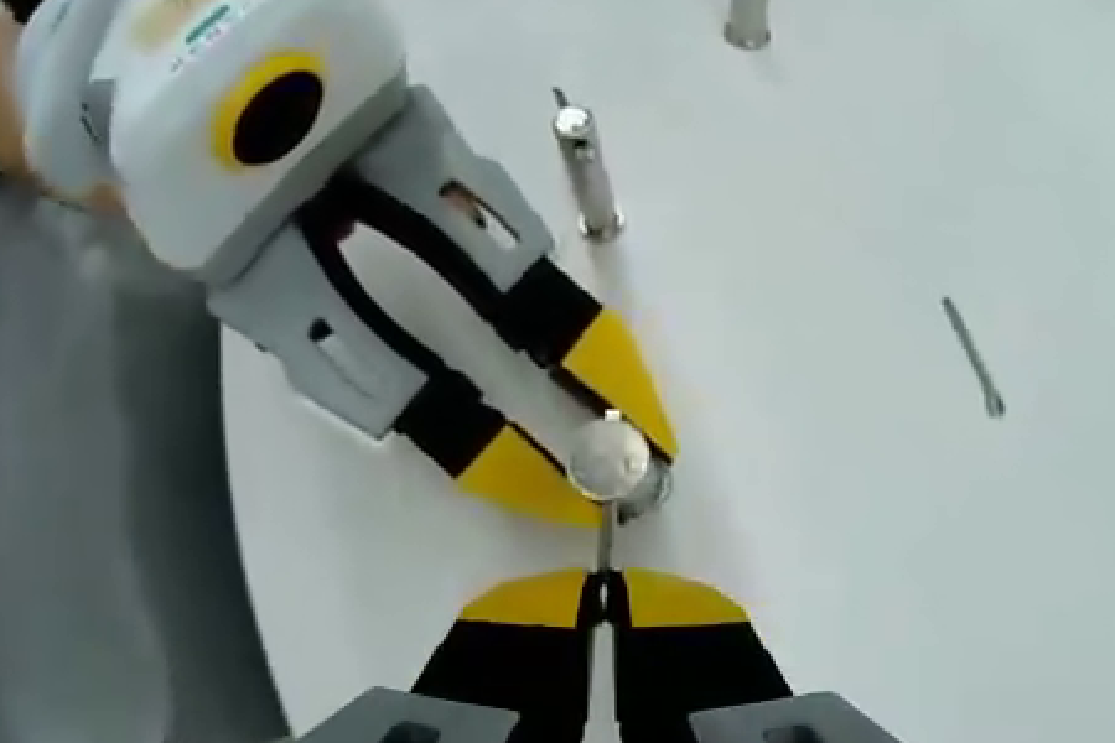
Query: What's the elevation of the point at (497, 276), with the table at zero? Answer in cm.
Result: 6.7 centimeters
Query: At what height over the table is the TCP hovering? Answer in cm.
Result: 4.4 centimeters
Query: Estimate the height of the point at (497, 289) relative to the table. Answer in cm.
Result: 6.6 centimeters
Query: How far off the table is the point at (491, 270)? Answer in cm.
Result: 6.8 centimeters
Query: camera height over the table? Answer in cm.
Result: 18.2 centimeters
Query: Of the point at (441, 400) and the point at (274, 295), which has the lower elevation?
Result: The point at (441, 400)
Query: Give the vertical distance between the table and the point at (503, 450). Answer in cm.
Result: 5.5 centimeters
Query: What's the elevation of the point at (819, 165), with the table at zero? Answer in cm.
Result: 0.0 centimeters
